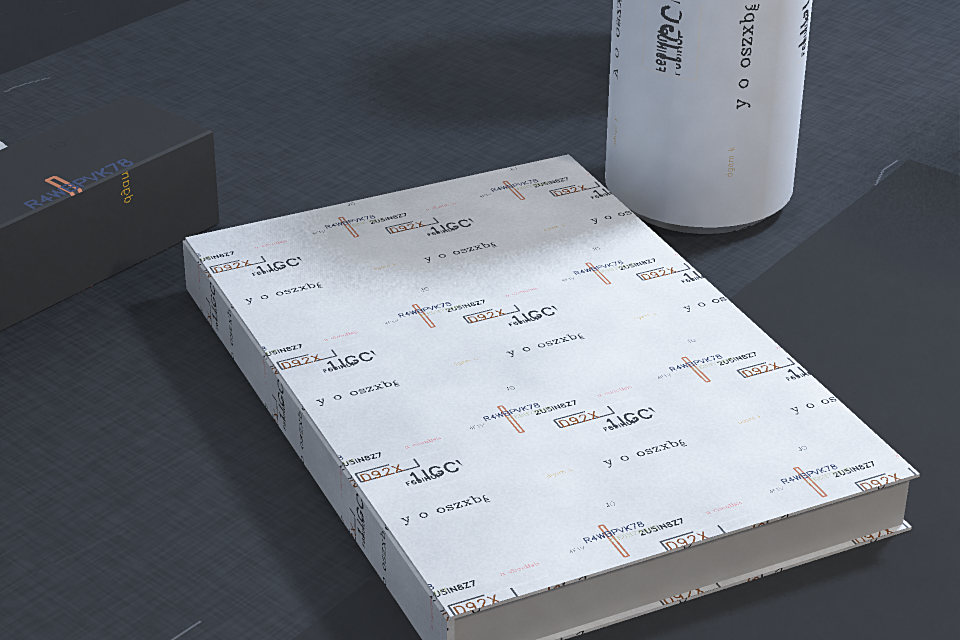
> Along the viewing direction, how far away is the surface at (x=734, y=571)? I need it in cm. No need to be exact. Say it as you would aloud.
Fifty-three centimetres
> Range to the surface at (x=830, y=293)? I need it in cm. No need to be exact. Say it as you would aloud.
Sixty-six centimetres
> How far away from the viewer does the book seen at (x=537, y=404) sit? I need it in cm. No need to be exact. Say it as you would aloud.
Fifty-seven centimetres
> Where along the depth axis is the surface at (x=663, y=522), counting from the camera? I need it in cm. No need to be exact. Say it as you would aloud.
Fifty-two centimetres
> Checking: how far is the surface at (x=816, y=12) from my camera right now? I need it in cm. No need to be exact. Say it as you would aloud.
Eighty-six centimetres
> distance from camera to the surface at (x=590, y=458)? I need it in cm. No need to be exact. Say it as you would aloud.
Fifty-five centimetres
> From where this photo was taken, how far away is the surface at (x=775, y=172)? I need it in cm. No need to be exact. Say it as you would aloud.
Sixty-nine centimetres
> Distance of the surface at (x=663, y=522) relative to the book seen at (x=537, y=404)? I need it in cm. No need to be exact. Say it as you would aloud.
Six centimetres
